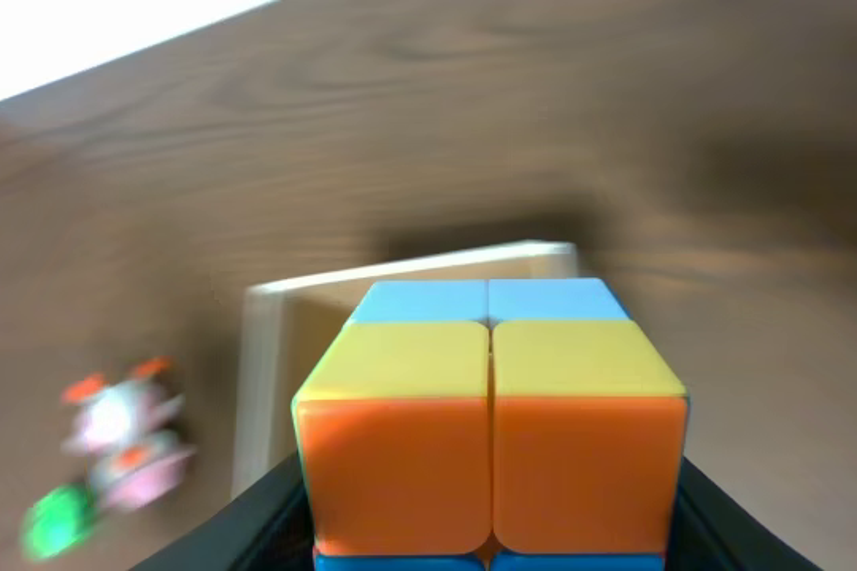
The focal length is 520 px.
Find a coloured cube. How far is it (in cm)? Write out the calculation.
Location: (389, 403)
Endpoints: (299, 441), (490, 438)
Size in the image = sqrt((490 - 299)**2 + (441 - 438)**2) = 191 px
Actual size ~ 2.5 cm
Distance = focal length * actual size / size in the image = 520 * 2.5 / 191 = 6.8 cm
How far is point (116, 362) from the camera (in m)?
0.504
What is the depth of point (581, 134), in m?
0.372
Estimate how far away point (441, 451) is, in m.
0.068
